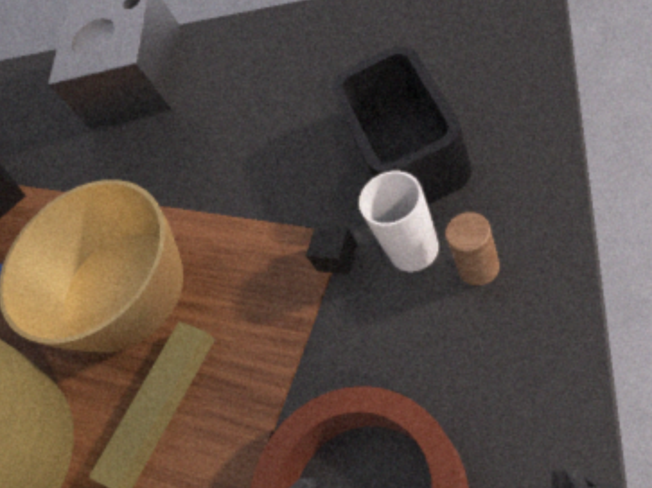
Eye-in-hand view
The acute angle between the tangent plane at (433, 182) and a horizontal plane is 90 deg.
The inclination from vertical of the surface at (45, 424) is 6 deg.
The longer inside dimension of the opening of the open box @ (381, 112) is 2.9 inches.
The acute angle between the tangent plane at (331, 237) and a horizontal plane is 0 deg.
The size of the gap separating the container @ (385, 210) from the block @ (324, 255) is 0.7 inches.
